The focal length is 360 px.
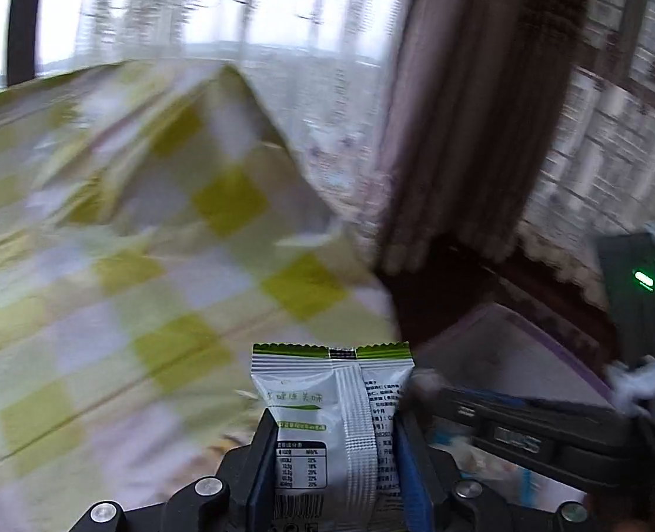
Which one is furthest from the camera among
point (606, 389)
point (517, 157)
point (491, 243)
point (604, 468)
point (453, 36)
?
point (491, 243)

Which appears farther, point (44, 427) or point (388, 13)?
point (388, 13)

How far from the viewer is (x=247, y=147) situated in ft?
1.054

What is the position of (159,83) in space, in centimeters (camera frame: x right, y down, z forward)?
(-19.7, -22.4, 36.0)

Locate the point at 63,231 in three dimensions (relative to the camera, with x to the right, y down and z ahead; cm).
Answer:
(-27.0, -4.7, 30.2)

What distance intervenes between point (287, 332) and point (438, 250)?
61.44 inches

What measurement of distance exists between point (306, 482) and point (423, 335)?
4.086 feet

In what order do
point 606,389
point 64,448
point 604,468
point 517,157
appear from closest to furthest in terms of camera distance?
point 604,468, point 64,448, point 606,389, point 517,157

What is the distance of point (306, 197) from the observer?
0.325m

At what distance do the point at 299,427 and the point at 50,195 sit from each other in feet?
1.341

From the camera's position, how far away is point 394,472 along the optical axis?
3.57 inches

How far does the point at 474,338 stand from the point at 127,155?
17.42 inches

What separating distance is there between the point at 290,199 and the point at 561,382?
14.41 inches

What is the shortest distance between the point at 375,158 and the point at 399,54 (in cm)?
37.0

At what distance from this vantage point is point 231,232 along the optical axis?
320 millimetres

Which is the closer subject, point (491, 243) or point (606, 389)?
point (606, 389)

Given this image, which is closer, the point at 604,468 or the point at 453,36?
the point at 604,468

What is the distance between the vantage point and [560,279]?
1.538m

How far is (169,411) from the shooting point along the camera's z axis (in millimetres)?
189

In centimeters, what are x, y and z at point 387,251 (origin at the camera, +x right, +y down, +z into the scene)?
(20.4, -5.1, 124.2)

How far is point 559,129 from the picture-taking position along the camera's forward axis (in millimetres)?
1208

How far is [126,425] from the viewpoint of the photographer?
174mm

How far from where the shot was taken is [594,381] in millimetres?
319
